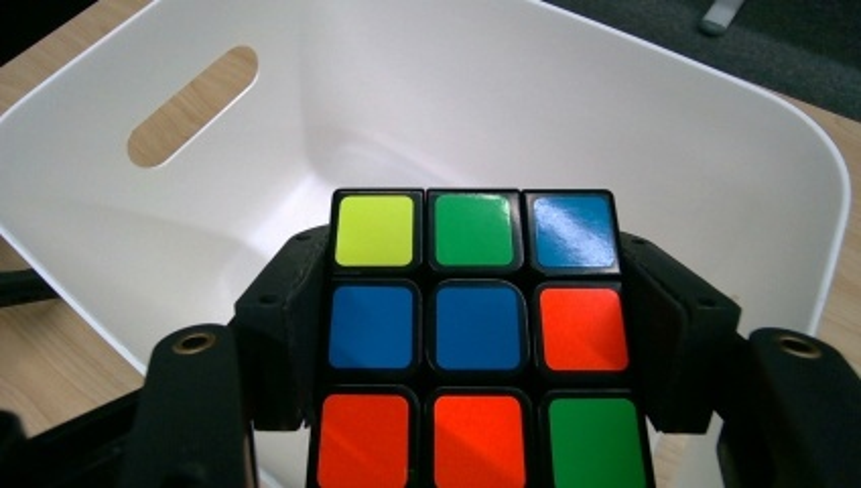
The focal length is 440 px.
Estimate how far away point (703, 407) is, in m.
0.073
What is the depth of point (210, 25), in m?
0.207
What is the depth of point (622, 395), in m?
0.078
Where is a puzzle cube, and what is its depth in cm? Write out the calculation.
Location: (474, 340)
Edge pixels: (323, 338), (626, 338)
Size in the image = 626 - 323 = 303 px
Real size ≈ 5.6 cm
Distance = focal length · real size / size in the image = 440 · 5.6 / 303 = 8.1 cm
